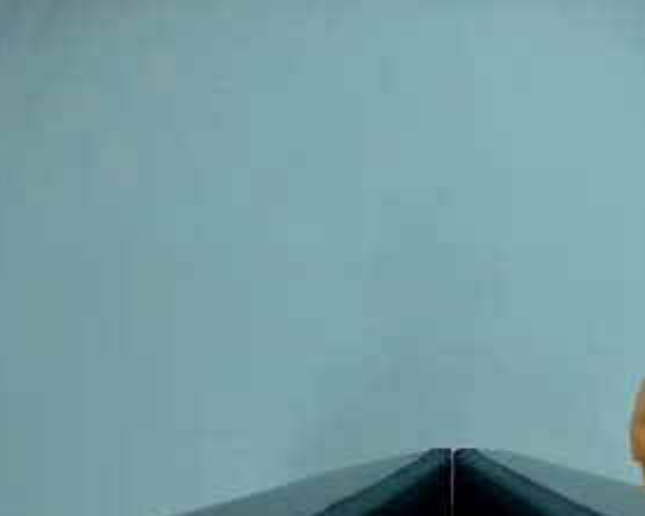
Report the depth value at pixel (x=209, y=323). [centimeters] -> 61.6 centimeters.
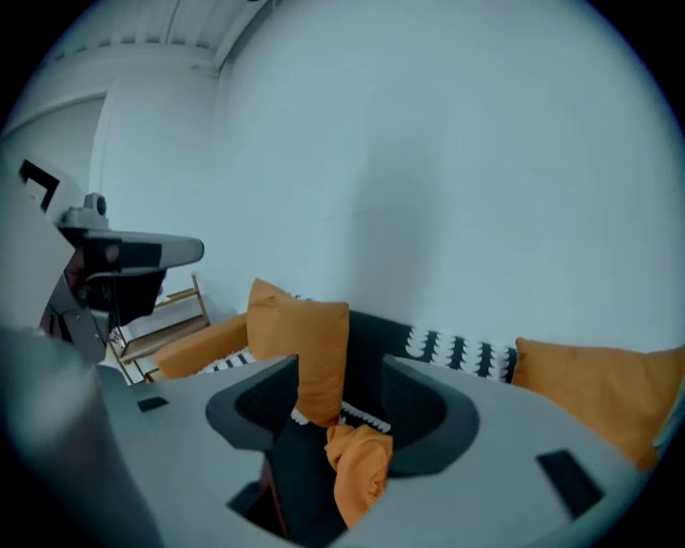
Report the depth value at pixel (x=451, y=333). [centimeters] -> 32.7 centimeters.
